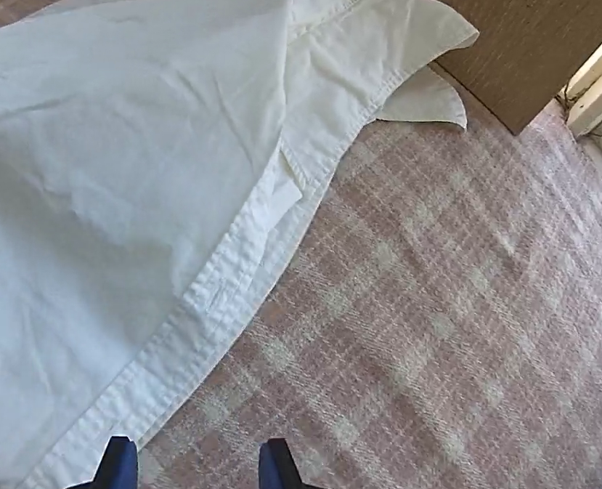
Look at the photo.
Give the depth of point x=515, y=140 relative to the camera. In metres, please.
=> 0.328m.
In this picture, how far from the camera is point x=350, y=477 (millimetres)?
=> 201mm.
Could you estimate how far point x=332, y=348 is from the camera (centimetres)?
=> 22.4cm.
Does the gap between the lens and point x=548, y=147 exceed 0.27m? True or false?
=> True.
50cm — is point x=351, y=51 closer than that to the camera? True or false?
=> True.
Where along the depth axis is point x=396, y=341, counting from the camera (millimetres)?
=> 235mm.
